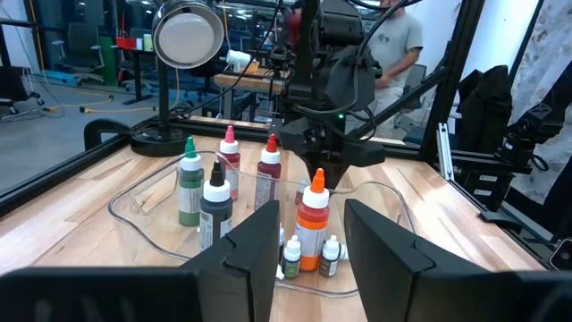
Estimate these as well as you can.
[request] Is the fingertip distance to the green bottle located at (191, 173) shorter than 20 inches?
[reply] yes
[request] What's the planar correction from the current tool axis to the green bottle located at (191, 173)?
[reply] left: 5.3 inches, then down: 3.2 inches
